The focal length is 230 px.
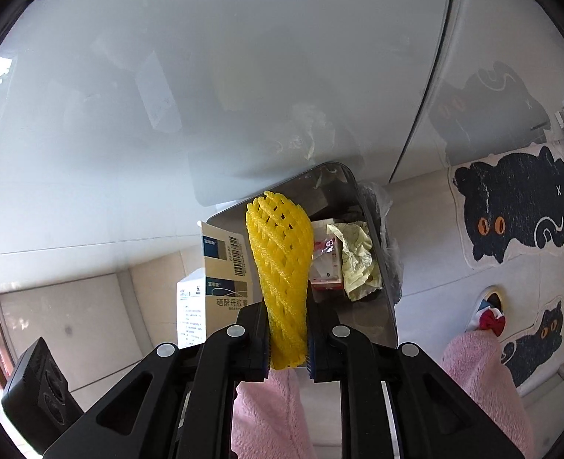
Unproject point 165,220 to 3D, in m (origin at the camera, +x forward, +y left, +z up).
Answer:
(0.244, 0.137, 0.011)

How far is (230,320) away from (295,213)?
10.1cm

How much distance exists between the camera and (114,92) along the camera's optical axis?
0.049 m

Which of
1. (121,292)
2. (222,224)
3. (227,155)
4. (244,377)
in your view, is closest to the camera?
(244,377)

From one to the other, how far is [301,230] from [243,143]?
63mm

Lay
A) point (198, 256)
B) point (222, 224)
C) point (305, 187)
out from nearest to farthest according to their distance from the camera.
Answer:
1. point (305, 187)
2. point (222, 224)
3. point (198, 256)

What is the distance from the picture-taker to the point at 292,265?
0.090m

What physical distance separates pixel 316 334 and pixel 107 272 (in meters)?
0.955

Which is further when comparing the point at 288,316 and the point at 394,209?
the point at 394,209

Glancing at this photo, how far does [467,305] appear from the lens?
0.424 m

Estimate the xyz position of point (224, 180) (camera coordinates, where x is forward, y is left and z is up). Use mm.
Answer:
(179, 47, 40)

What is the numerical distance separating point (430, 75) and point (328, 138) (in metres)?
0.084

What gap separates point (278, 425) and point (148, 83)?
49.5 centimetres

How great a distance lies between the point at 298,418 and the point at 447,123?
55.7 centimetres

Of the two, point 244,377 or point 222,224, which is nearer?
point 244,377

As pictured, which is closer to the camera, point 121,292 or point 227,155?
point 227,155

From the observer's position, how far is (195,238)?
49.8cm

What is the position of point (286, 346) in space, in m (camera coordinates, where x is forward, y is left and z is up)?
(0.075, -0.002, -0.043)

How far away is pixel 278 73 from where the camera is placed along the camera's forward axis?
2.81 inches

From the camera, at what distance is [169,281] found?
80.8cm

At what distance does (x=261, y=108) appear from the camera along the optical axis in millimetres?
93

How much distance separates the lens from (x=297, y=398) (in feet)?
1.397

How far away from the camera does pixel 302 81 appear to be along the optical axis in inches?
3.11
